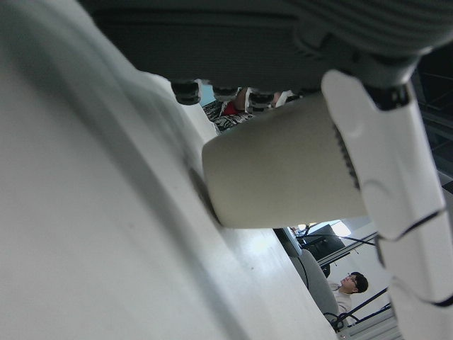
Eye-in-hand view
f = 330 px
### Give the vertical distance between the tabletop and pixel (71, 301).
0.000 meters

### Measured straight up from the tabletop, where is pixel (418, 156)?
0.070 meters

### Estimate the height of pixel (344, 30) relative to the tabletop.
0.063 meters

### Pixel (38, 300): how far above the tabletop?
0.000 meters

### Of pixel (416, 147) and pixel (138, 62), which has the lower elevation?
pixel (138, 62)

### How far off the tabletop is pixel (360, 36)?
0.065 meters

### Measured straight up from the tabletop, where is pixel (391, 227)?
0.059 meters

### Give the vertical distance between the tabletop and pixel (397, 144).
0.067 meters

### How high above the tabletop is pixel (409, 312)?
0.054 meters

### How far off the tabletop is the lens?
0.039 meters

